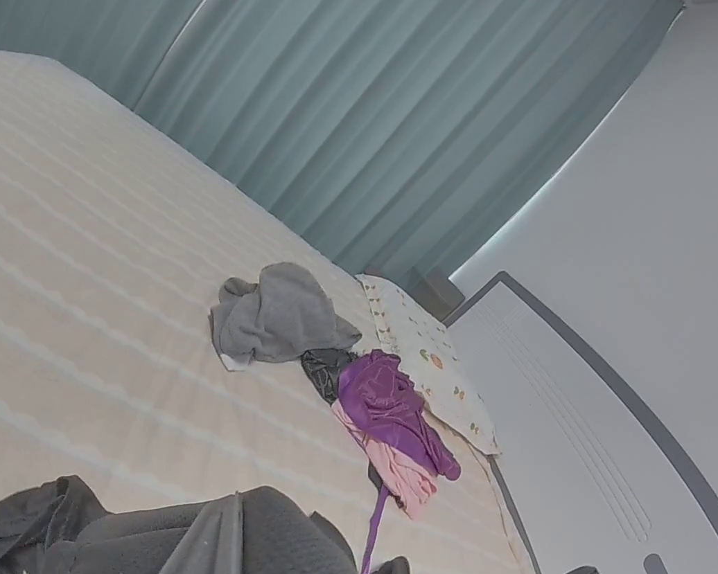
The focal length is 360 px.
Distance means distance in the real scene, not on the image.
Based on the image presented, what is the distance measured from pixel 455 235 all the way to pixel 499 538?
4.513 feet

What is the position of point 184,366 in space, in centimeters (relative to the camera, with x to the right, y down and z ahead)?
(-20.4, 9.4, 38.2)

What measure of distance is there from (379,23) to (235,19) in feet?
1.953

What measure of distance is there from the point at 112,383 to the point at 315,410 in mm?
326

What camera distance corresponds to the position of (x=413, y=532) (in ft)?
1.626

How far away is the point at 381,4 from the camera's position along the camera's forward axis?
1.337m

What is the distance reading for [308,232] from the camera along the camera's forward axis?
5.571 feet

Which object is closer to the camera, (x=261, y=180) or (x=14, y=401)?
(x=14, y=401)

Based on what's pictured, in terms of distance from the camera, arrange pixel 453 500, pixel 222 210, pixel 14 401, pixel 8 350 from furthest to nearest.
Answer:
pixel 222 210
pixel 453 500
pixel 8 350
pixel 14 401

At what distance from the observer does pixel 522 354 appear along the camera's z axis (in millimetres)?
1218

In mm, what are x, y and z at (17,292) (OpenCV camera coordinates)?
(-338, -2, 255)

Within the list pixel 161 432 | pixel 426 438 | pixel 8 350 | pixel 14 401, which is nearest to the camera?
pixel 14 401

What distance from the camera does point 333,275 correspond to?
1260 millimetres

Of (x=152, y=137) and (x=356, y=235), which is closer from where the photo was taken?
(x=152, y=137)

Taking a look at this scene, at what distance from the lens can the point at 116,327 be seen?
1.105 feet

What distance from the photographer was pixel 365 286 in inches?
56.07

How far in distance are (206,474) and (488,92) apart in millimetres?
1806

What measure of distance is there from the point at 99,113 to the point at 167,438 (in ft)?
3.295

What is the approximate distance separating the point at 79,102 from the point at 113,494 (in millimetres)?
1074

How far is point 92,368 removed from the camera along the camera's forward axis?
275 millimetres

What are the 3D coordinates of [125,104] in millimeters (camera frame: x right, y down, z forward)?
(-988, -866, 1298)

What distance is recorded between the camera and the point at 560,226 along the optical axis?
4.968 feet
